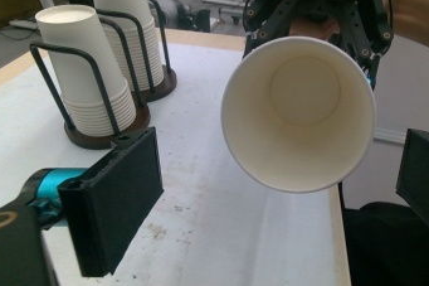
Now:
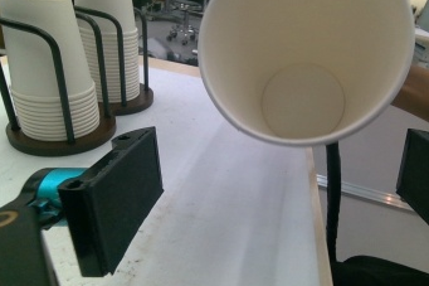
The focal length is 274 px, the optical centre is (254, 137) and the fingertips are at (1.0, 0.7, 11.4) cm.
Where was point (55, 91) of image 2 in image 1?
[99, 97]
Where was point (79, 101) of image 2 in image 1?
[118, 101]
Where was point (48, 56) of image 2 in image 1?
[89, 70]
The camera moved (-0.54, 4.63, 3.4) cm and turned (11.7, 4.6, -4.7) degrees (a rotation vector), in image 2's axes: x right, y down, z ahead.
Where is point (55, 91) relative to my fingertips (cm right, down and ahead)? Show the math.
In image 1: (99, 97)
Lens distortion: small
Without the rotation = (99, 97) rotated by (-11.7, -4.6, 4.7) degrees = (73, 139)
Parallax in y = 139 - 91 = 48 px
Pixels from centre = 139 - 137 = 2 px
Depth = (focal length * move down - pixels from centre * move ahead) / parallax = (274 * 4.63 - 2 * 3.4) / 48 = (1268.62 - 6.8) / 48 = 1261.82 / 48 = 26.3 cm
Right of the camera: about -19.3 cm
Down from the camera: about -4.5 cm
Offset = (right, down, depth) - fingertips = (-19.3, -4.5, 26.3) - (1.0, 0.7, 11.4) = (-20.3, -5.2, 14.9) cm
Would the fingertips close on that exact spot? no
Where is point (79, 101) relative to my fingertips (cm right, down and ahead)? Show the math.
In image 1: (118, 101)
Lens distortion: small
Without the rotation = (118, 101) rotated by (-11.7, -4.6, 4.7) degrees = (92, 144)
Parallax in y = 144 - 101 = 43 px
Pixels from centre = 144 - 137 = 7 px
Depth = (focal length * move down - pixels from centre * move ahead) / parallax = (274 * 4.63 - 7 * 3.4) / 43 = (1268.62 - 23.8) / 43 = 1244.82 / 43 = 28.9 cm
Right of the camera = (x - centre x) * depth / focal length = (79 - 254) * 28.9 / 274 = -18.5 cm
Down from the camera = (y - centre y) * depth / focal length = (101 - 137) * 28.9 / 274 = -3.8 cm
Offset = (right, down, depth) - fingertips = (-18.5, -3.8, 28.9) - (1.0, 0.7, 11.4) = (-19.5, -4.5, 17.5) cm
Would the fingertips close on that exact spot? no
